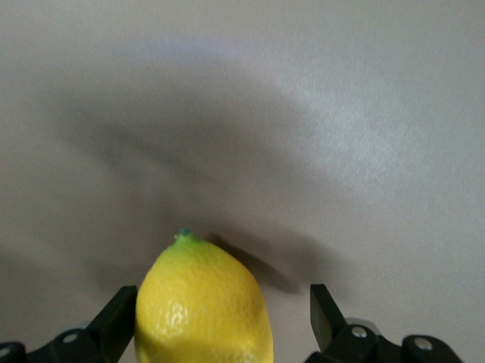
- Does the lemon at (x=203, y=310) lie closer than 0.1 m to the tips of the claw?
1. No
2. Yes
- 2. Yes
